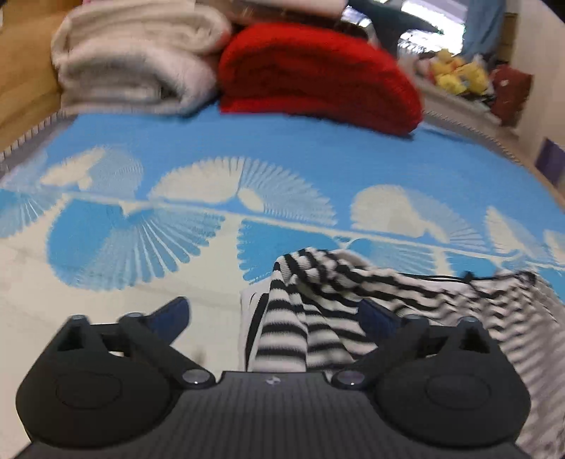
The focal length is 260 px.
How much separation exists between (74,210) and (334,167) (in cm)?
46.4

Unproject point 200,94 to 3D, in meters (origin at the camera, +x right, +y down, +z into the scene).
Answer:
(-0.193, -0.362, 0.584)

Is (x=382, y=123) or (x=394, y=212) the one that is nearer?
(x=394, y=212)

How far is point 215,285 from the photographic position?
0.877ft

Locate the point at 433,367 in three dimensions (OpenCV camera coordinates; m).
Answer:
(0.043, 0.036, 0.056)

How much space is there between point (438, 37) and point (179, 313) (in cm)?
230.7

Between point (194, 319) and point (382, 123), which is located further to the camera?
point (382, 123)

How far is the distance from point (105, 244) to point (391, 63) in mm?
740

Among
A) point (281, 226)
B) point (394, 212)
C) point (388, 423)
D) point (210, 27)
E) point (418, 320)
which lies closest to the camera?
point (388, 423)

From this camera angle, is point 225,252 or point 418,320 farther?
point 225,252

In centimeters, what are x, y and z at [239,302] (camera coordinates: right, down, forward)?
(-3.6, 6.6, 25.5)

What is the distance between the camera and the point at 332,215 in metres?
0.373

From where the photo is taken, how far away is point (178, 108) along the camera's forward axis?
1.901 ft

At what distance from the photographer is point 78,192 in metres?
0.352

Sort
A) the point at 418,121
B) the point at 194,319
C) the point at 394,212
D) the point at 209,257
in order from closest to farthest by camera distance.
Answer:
1. the point at 194,319
2. the point at 209,257
3. the point at 394,212
4. the point at 418,121

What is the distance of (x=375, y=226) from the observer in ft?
1.205

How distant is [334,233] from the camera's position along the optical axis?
0.345m

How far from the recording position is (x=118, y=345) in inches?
3.12

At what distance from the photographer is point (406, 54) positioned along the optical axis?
144.4cm

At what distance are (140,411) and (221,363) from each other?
0.181m

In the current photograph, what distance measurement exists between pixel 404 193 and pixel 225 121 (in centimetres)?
43.6

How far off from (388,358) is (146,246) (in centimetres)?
29.7

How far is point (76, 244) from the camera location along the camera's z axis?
0.277m
